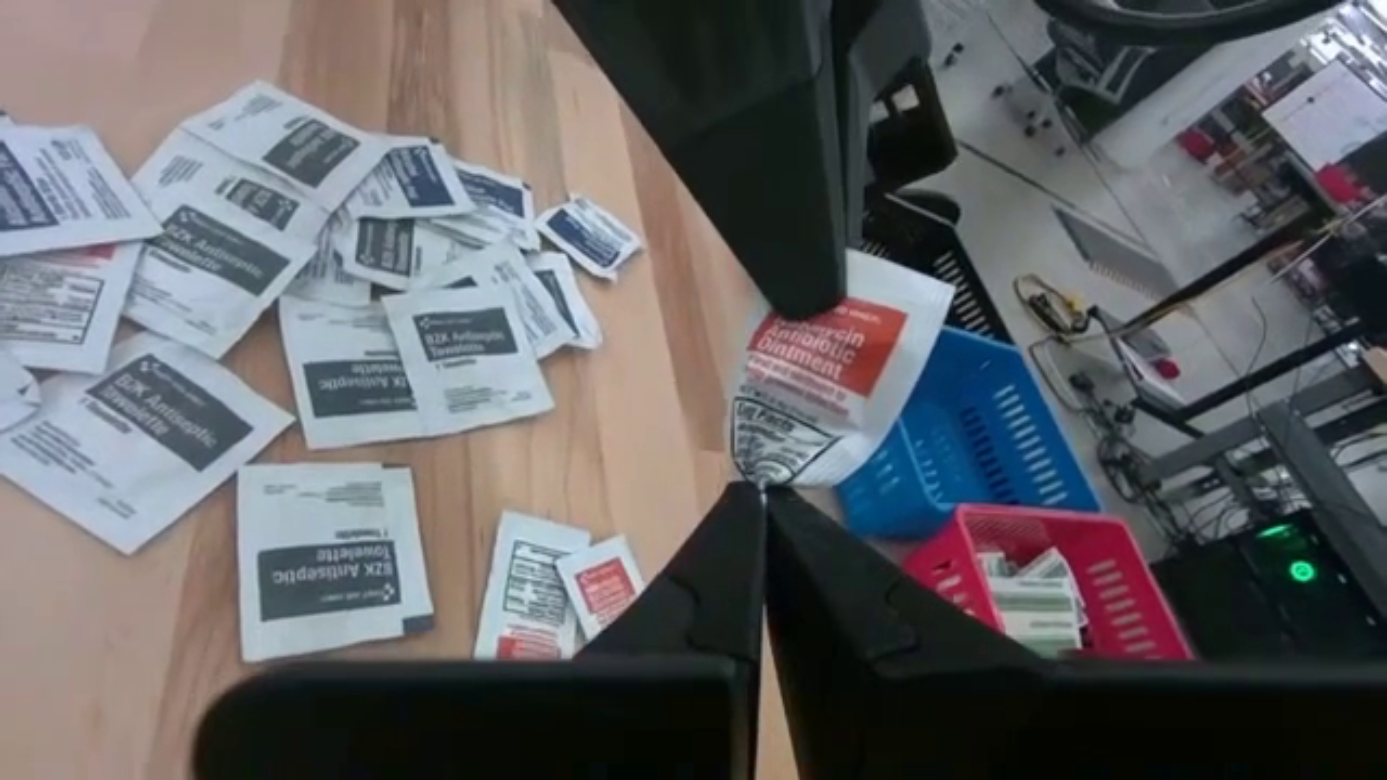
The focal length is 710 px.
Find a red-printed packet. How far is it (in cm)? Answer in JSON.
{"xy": [599, 573], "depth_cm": 25.2}
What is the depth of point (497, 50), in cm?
39.2
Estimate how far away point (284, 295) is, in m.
0.239
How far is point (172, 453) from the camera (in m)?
0.196
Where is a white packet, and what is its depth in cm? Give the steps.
Location: (141, 434)
Edges: (77, 523), (201, 353)
Size in pixels = sqrt((201 - 77)^2 + (523 - 353)^2) = 210 px
Physical size ≈ 5.7 cm
Distance from the camera = focal length * physical size / size in pixels = 710 * 5.7 / 210 = 19.3 cm
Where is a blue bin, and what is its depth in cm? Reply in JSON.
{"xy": [976, 447], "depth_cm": 43.4}
